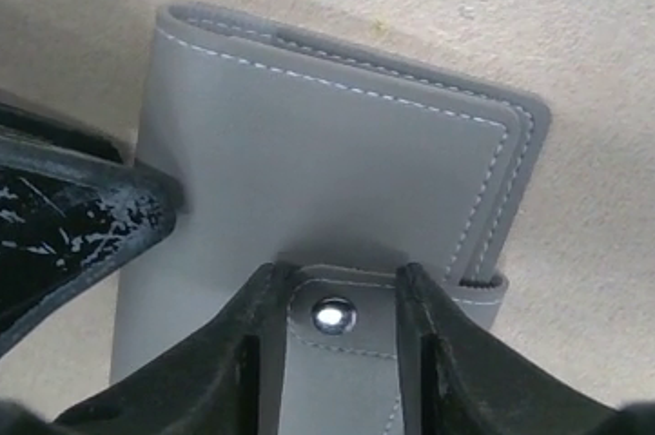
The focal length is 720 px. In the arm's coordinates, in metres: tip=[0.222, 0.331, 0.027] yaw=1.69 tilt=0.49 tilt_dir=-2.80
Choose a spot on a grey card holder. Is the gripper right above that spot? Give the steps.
Grey card holder: at (349, 162)
Going straight down, the gripper lands at: (347, 258)
Gap right in the image ≈ 0.001 m
Gap up in the image ≈ 0.023 m
Image right, in the arm's axes = (cos(yaw), sin(yaw)) = (cos(1.69), sin(1.69)) = (-0.119, 0.993)
Image up, in the arm's axes = (-sin(yaw), cos(yaw)) = (-0.993, -0.119)
Move = gap right × image right + gap up × image up = 0.001 × (-0.119, 0.993) + 0.023 × (-0.993, -0.119) = (-0.023, -0.002) m
Target = tip + move = (0.222, 0.331) + (-0.023, -0.002) = (0.199, 0.329) m
Distance to move = √((-0.023)² + (-0.002)²) = 0.023 m
Lined up (within 0.02 m)? 0.023 ≥ 0.02, so no
